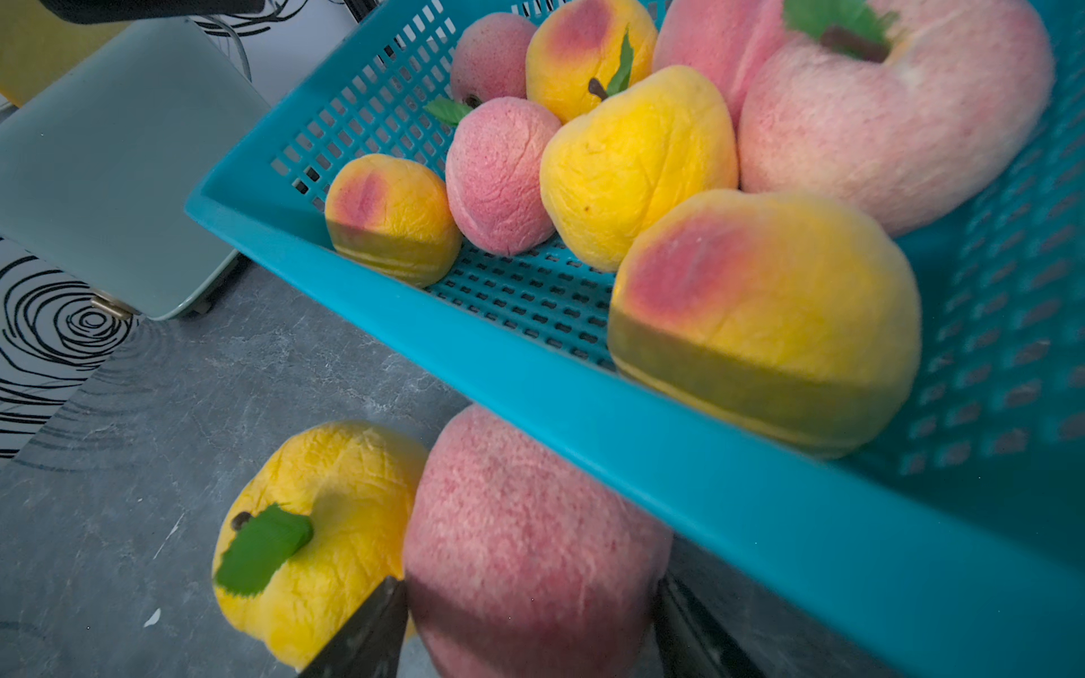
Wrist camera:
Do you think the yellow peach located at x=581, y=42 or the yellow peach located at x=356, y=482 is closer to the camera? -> The yellow peach located at x=356, y=482.
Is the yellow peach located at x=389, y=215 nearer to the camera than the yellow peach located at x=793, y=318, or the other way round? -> The yellow peach located at x=793, y=318.
